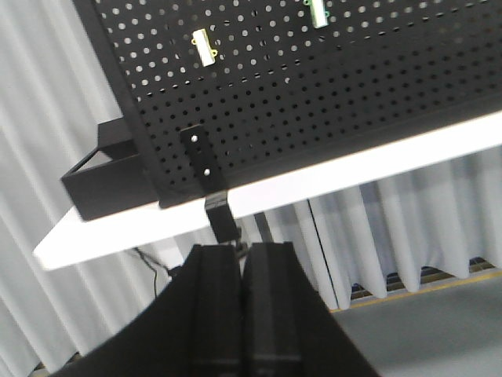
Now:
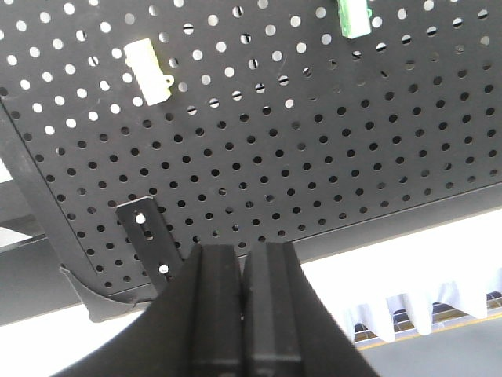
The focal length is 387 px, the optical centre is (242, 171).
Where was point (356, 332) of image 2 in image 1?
[353, 292]
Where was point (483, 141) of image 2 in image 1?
[401, 91]
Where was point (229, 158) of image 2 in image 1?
[248, 100]
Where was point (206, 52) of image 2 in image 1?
[236, 36]
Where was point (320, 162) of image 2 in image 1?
[302, 103]
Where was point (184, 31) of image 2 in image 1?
[224, 24]
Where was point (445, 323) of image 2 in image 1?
[432, 284]
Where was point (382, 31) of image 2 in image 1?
[336, 24]
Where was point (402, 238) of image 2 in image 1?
[355, 154]
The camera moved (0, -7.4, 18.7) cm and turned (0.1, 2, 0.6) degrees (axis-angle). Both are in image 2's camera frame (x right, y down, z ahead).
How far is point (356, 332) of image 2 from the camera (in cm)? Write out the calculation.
Match in image 1: (353, 292)
Lens distortion: small
Without the rotation = (353, 292) rotated by (-0.1, -2, -0.6) degrees = (340, 291)
Parallax in y = 291 - 332 = -41 px
Pixels from centre = 291 - 171 = 120 px
Depth = (focal length · move down - pixels from centre · move ahead) / parallax = (387 · (-7.4) - 120 · 18.7) / (-41) = (-2863.8 - 2244) / (-41) = -5107.8 / (-41) = 124.6 cm
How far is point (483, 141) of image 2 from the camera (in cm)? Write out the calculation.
Match in image 1: (401, 91)
Lens distortion: small
Without the rotation = (401, 91) rotated by (-0.1, -2, -0.6) degrees = (385, 91)
Parallax in x = 385 - 483 = -98 px
Pixels from centre = 385 - 242 = 143 px
Depth = (focal length · move right - pixels from centre · move ahead) / parallax = (387 · 0 - 143 · 18.7) / (-98) = (0 - 2674.1) / (-98) = -2674.1 / (-98) = 27.3 cm
